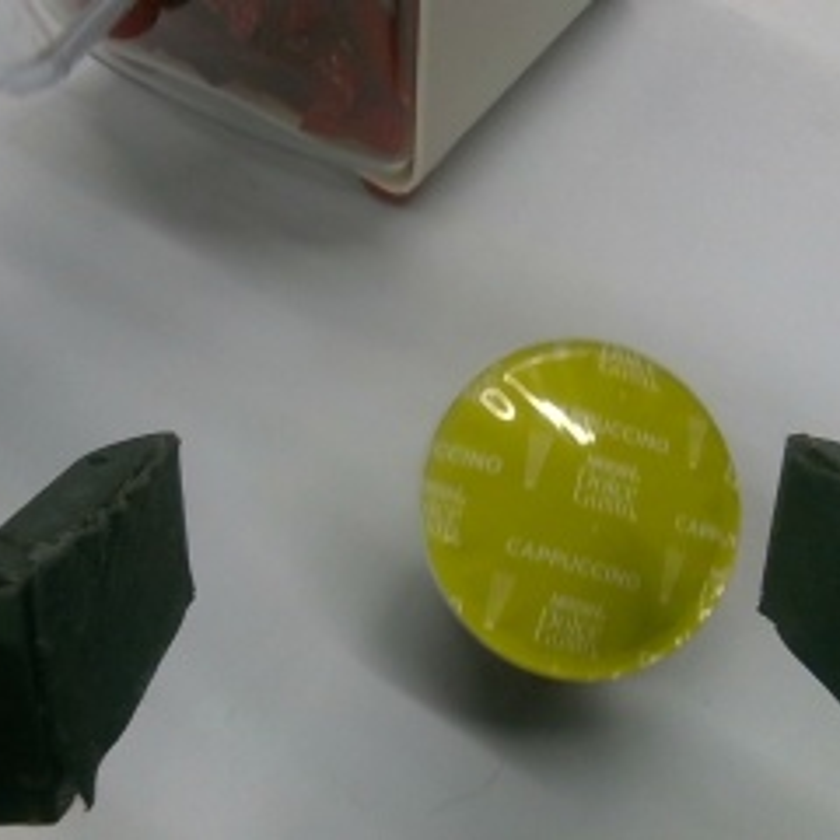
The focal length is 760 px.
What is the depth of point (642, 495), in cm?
12.2
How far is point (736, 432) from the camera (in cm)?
16.8
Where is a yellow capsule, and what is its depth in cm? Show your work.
Pixel: (582, 509)
Opposite edges: (581, 341), (581, 680)
Size in the image = 680 - 341 = 339 px
Real size ≈ 5.4 cm
Distance from the camera = focal length × real size / size in the image = 760 × 5.4 / 339 = 12.1 cm
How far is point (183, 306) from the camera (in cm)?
18.4
